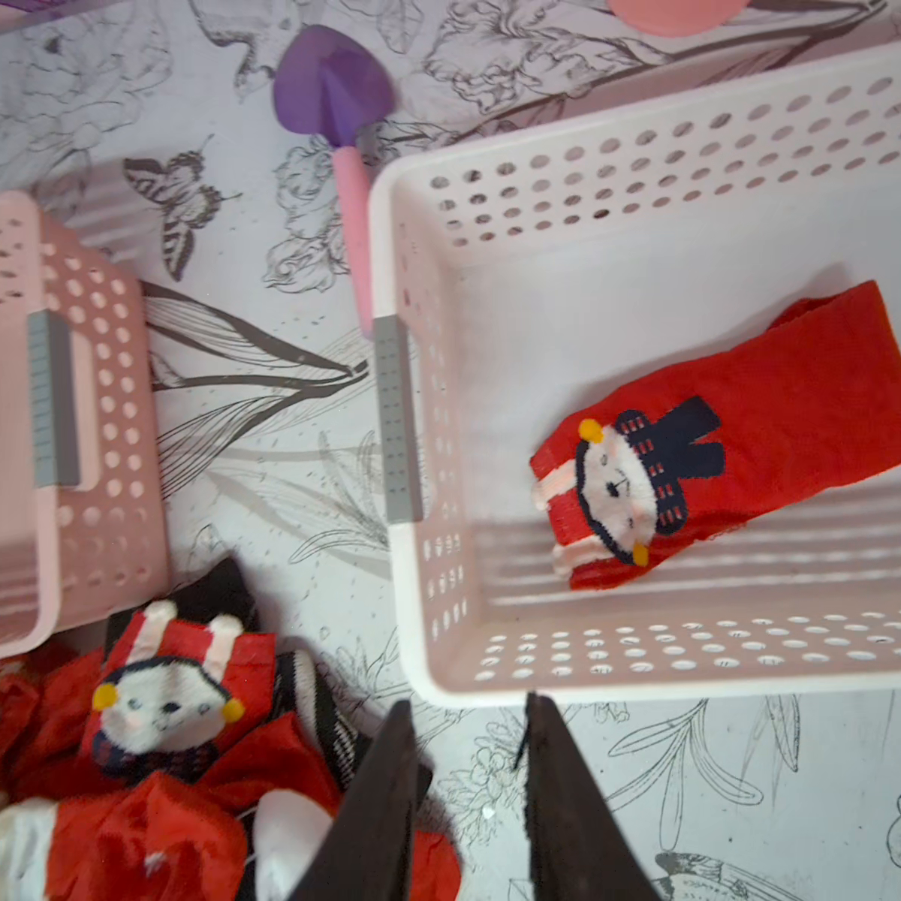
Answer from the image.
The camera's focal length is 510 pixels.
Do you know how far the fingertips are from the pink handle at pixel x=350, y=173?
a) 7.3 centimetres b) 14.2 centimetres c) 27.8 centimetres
c
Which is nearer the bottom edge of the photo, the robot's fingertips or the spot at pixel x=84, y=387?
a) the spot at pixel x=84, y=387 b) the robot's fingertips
b
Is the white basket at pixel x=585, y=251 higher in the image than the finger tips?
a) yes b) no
a
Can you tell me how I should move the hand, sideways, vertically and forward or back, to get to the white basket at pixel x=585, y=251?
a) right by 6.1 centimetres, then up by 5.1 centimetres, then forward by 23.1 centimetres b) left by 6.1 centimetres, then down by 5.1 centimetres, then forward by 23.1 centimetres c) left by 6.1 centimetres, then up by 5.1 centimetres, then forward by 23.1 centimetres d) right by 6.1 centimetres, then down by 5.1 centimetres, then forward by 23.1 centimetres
a
